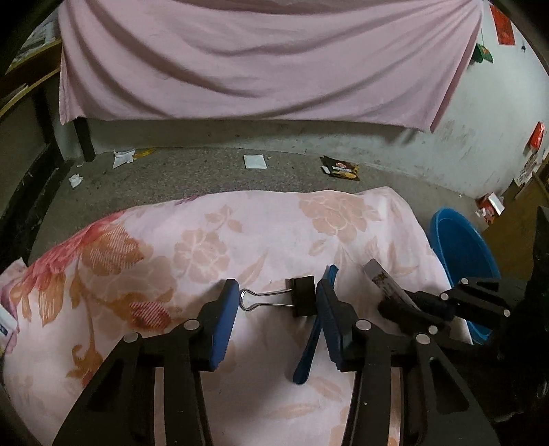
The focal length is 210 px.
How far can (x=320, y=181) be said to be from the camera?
0.98 meters

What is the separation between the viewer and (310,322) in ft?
0.40

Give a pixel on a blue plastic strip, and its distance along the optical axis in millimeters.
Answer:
[314,338], 115 millimeters

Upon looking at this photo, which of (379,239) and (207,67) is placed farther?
(207,67)

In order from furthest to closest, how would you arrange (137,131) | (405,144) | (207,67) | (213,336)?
(405,144)
(137,131)
(207,67)
(213,336)

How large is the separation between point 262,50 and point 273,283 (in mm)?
793

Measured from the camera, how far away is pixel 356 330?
0.238ft

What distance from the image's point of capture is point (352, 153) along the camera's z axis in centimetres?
108.1

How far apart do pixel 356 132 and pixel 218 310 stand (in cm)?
112.8

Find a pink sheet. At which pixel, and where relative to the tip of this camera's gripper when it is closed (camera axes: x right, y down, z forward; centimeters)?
[261, 58], offset (-5.0, -65.2, 43.6)

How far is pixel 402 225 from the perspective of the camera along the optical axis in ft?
0.57

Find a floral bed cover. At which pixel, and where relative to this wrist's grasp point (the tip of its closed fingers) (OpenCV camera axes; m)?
(154, 247), offset (-0.075, -0.025, -0.015)

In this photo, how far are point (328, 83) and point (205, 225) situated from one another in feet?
2.67

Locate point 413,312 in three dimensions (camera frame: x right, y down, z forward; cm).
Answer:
(9.6, 5.6, 11.6)

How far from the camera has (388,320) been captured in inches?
5.11

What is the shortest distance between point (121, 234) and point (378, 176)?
4.268 ft

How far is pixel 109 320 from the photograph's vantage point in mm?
86

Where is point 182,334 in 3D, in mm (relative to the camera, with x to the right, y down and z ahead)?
(-36, 40, 69)

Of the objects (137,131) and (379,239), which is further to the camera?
(137,131)

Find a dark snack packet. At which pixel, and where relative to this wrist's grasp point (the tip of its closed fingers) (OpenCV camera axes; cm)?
(341, 169), offset (36.0, -36.9, 93.4)

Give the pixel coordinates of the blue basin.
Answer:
(460, 247)

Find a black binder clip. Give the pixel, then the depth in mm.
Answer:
(302, 297), 121 mm

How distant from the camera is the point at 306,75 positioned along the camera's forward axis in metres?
0.63
